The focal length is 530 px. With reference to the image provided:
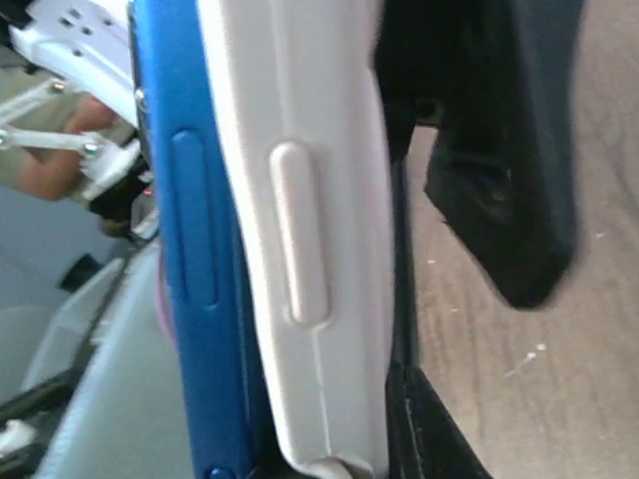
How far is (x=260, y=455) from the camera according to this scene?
6.7 cm

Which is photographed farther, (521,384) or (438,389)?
(438,389)

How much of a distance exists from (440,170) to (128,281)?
87.6 centimetres

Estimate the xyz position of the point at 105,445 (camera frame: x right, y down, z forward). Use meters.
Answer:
(-0.241, 0.234, 0.634)

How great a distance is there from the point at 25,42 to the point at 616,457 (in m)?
0.468

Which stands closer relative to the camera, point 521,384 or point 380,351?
point 380,351

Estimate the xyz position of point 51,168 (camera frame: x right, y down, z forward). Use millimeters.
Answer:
(-669, -181, 1367)

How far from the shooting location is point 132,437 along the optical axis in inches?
23.80

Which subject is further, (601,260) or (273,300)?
(601,260)

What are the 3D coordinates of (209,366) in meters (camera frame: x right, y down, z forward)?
(-0.013, 0.015, 0.063)

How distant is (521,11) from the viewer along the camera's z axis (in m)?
0.094

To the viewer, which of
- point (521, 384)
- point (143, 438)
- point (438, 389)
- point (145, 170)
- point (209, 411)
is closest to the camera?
point (209, 411)

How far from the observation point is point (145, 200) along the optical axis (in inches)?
41.93

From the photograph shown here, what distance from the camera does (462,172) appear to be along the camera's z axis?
0.408 feet

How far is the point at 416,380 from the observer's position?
0.085 metres

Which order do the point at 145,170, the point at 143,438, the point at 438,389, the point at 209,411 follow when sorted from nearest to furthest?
1. the point at 209,411
2. the point at 438,389
3. the point at 143,438
4. the point at 145,170

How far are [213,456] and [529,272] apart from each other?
0.053m

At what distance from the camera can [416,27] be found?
127 mm

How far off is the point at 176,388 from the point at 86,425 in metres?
0.172

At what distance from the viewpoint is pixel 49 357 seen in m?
1.339

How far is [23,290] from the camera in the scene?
318.0cm

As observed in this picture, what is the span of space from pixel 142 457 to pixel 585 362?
1.473 feet
